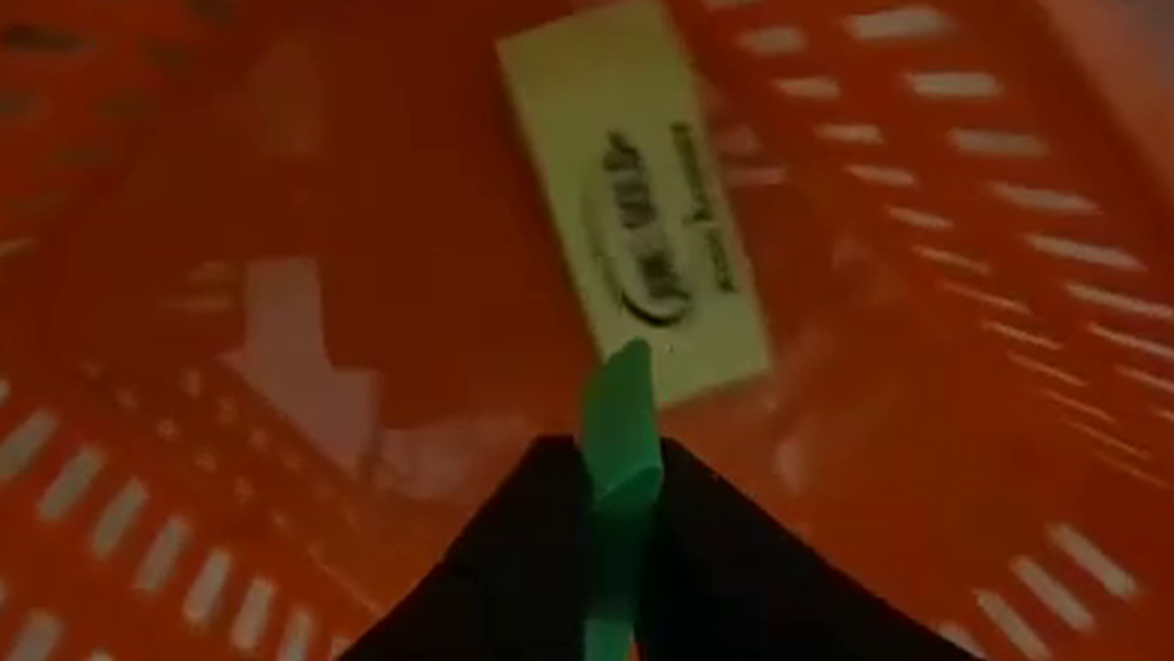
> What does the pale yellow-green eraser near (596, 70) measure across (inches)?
0.8 in
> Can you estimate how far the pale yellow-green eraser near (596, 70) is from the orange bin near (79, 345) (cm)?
7.1 cm
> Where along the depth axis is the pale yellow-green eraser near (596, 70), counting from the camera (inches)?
4.3 in
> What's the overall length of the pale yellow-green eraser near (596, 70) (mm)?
48 mm
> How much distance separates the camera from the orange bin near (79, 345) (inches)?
4.7 in
